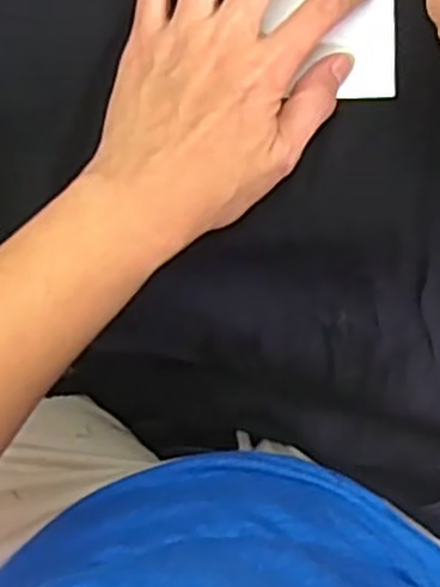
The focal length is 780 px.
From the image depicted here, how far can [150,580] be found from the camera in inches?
13.71

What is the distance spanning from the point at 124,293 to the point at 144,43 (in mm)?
118

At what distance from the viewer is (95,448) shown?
1.739 ft

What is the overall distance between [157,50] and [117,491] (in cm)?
25.3

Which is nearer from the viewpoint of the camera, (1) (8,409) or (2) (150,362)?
(1) (8,409)

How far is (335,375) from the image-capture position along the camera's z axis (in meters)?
0.485

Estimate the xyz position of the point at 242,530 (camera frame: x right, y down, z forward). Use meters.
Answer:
(0.013, 0.121, 0.403)

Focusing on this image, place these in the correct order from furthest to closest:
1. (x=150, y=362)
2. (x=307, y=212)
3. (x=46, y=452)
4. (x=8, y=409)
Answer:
(x=150, y=362) > (x=46, y=452) > (x=307, y=212) > (x=8, y=409)

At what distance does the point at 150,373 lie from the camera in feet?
1.894

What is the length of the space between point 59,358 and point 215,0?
172 millimetres

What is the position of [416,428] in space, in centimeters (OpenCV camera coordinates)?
(12.2, 8.3, 47.3)

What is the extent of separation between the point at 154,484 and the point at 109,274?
184 mm

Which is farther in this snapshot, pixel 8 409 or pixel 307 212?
pixel 307 212

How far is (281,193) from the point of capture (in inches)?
14.73

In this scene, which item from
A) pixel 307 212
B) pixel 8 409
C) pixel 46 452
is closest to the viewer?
pixel 8 409

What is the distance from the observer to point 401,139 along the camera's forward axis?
0.373 metres

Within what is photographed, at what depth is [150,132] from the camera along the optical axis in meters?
0.346

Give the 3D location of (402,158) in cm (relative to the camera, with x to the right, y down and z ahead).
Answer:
(9.1, -6.7, 37.5)

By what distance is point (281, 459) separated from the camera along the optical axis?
47.4cm

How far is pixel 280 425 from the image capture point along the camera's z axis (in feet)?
1.668

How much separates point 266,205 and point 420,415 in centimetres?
18.2

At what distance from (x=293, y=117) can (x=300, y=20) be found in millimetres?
43
